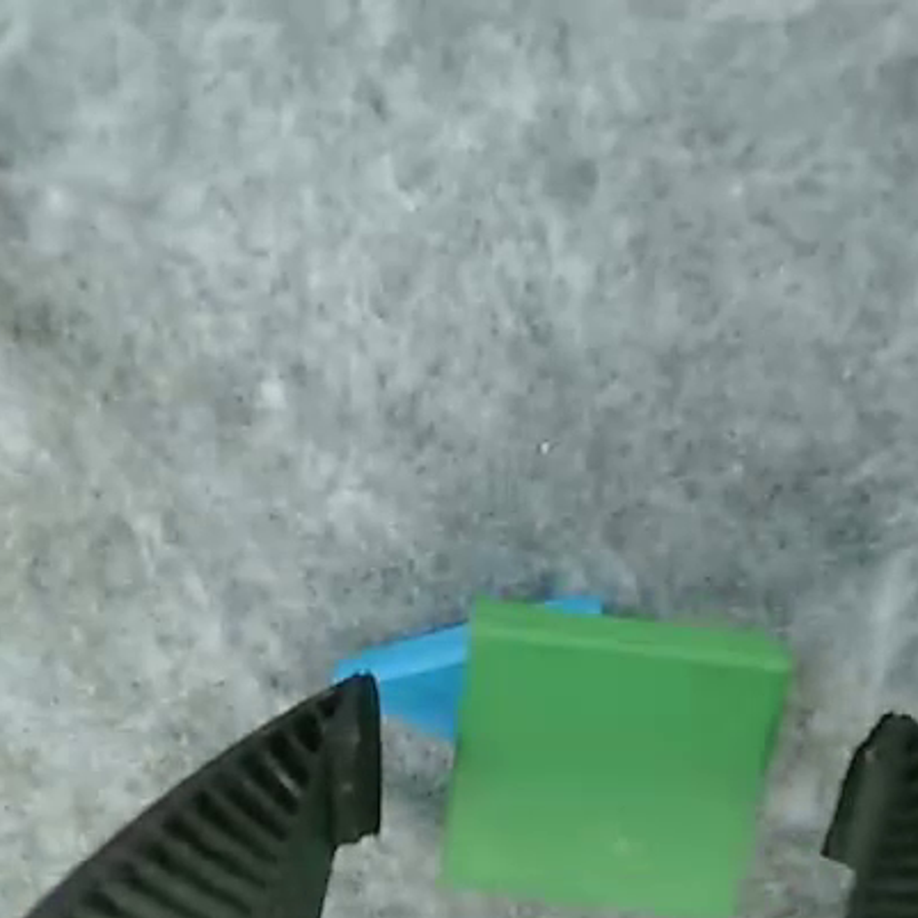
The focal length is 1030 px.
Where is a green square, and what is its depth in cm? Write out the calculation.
Location: (614, 742)
Endpoints: (458, 742), (763, 781)
Size in the image = sqrt((763 - 458)^2 + (781 - 742)^2) = 307 px
Actual size ≈ 3.5 cm
Depth = focal length * actual size / size in the image = 1030 * 3.5 / 307 = 11.7 cm
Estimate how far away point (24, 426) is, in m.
0.123
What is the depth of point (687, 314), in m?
0.120
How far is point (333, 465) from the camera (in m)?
0.125
